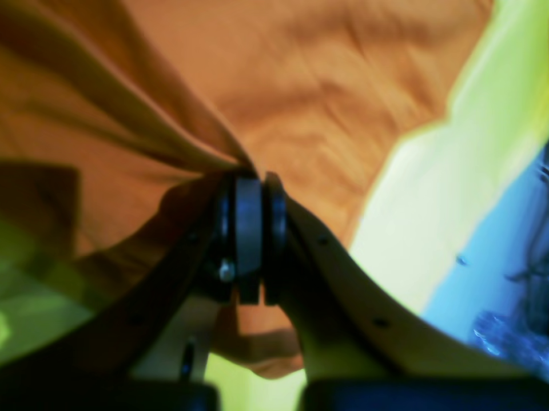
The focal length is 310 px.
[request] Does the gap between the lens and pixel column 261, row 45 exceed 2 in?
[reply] Yes
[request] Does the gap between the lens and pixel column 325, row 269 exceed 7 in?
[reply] No
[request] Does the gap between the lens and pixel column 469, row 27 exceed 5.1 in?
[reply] Yes
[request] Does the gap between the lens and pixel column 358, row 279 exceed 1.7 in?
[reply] Yes
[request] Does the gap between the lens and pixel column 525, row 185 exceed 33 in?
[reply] No
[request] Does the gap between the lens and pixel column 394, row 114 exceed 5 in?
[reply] Yes
